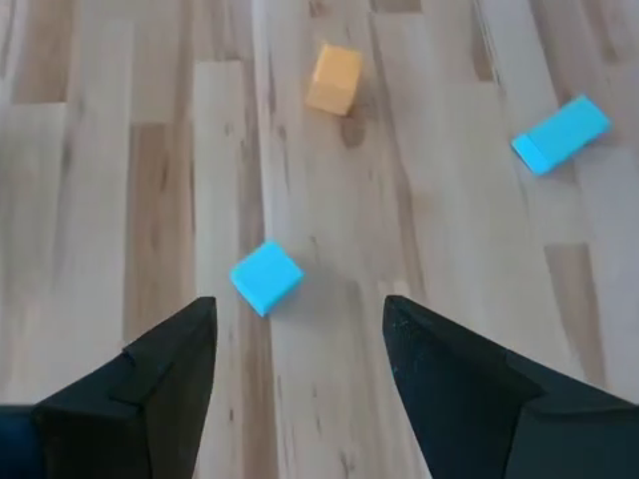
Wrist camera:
Question: According to the camera on the gripper, do we move up or down to point at the orange block @ (333, 91)?
Answer: up

Question: the blue cube @ (268, 274) less than 8 inches from the end effector fingertips
Reply YES or NO.
Answer: YES

Question: Should the end effector go left or right so it's aligned with the orange block @ (333, 91)?
Answer: right

Question: After a 5.1 inches push forward along its pointing axis, is the end effector still shy of the orange block @ (333, 91)? Reply YES or NO.
Answer: YES

